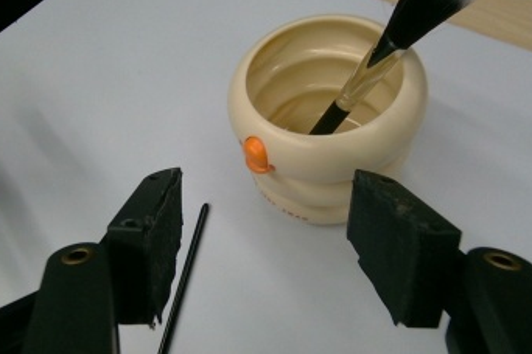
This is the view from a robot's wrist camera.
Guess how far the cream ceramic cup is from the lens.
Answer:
~9 inches
